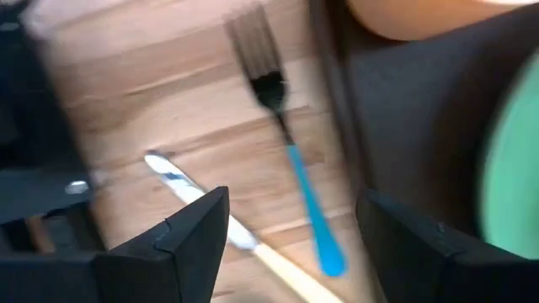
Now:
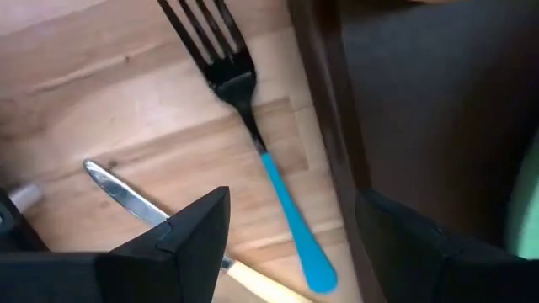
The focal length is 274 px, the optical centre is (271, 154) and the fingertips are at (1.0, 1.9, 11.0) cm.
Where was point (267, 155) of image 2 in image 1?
[293, 150]
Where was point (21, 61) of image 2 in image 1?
[118, 74]
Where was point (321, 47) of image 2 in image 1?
[336, 72]
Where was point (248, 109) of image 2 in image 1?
[280, 113]
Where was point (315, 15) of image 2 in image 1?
[333, 50]
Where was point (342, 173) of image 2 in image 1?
[352, 170]
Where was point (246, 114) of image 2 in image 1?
[278, 117]
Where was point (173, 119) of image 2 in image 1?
[223, 118]
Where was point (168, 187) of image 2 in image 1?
[212, 174]
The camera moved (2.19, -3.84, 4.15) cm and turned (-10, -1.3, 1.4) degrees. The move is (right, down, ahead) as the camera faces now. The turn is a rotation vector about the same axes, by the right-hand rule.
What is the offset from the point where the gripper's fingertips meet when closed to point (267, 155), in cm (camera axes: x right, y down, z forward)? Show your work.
Same point in image 1: (293, 150)
Lens distortion: small
Corrected for the turn = (293, 150) rotated by (10, 1.3, -1.4) degrees = (299, 101)
Parallax in y = 101 - 155 = -54 px
Pixels from centre = 101 - 154 = -53 px
Depth = (focal length × move down - pixels from centre × move ahead) / parallax = (274 × (-3.84) - (-53) × 4.15) / (-54) = (-1052.16 - (-219.95)) / (-54) = -832.21 / (-54) = 15.4 cm
Right of the camera = (x - centre x) × depth / focal length = (267 - 271) × 15.4 / 274 = -0.2 cm
Down from the camera = (y - centre y) × depth / focal length = (155 - 154) × 15.4 / 274 = 0.1 cm
From the fingertips = (right, down, depth) - fingertips = (-0.2, 0.1, 15.4) - (1.0, 1.9, 11.0) = (-1.2, -1.8, 4.4) cm
Between the fingers? no
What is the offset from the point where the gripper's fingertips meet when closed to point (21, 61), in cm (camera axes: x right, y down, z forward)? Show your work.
Same point in image 1: (118, 74)
Lens distortion: small
Corrected for the turn = (118, 74) rotated by (10, 1.3, -1.4) degrees = (113, 24)
Parallax in x = 113 - 21 = 92 px
Pixels from centre = 113 - 271 = -158 px
Depth = (focal length × move right - pixels from centre × move ahead) / parallax = (274 × 2.19 - (-158) × 4.15) / 92 = (600.06 - (-655.7)) / 92 = 1255.76 / 92 = 13.6 cm
Right of the camera ≈ -12.6 cm
Down from the camera ≈ -4.7 cm
From the fingertips = (right, down, depth) - fingertips = (-12.6, -4.7, 13.6) - (1.0, 1.9, 11.0) = (-13.6, -6.6, 2.6) cm
Between the fingers? no
